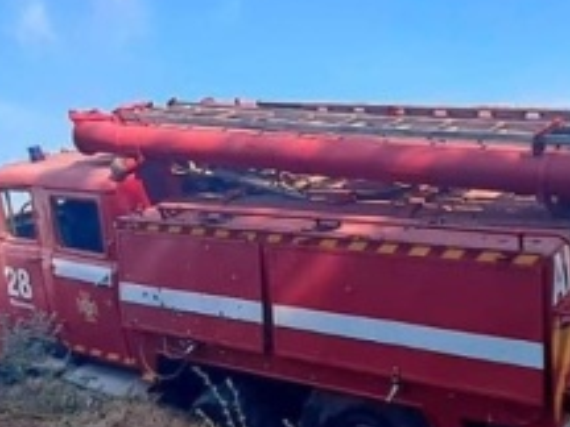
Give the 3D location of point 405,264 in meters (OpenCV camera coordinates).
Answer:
(0.83, 0.35, 5.64)

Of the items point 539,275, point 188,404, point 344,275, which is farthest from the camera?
point 188,404

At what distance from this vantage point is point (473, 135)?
254 inches

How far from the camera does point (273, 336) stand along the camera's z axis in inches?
255

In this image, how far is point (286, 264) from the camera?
6.32m

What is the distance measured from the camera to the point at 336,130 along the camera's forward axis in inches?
283

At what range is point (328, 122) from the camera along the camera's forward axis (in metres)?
7.64

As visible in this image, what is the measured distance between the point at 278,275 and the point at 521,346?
2002 millimetres

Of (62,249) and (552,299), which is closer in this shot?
(552,299)

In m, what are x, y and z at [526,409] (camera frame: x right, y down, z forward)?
(1.58, 1.29, 5.30)

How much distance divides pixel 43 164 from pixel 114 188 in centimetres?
146

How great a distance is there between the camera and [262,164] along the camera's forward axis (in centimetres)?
719

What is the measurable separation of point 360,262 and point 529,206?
1.44 m

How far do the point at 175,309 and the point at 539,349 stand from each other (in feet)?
10.6

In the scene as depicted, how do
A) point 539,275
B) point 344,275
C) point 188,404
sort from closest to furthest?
point 539,275 < point 344,275 < point 188,404

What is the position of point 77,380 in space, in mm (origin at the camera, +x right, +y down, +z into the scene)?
(-1921, 1598, 8328)

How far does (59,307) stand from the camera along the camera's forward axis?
8688 millimetres

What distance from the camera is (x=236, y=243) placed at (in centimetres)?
663

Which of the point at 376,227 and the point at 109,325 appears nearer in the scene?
the point at 376,227

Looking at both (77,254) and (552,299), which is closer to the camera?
(552,299)

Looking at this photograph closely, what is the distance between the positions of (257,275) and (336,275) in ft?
2.50

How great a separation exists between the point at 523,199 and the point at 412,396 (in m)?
1.84

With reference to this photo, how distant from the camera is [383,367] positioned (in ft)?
19.1
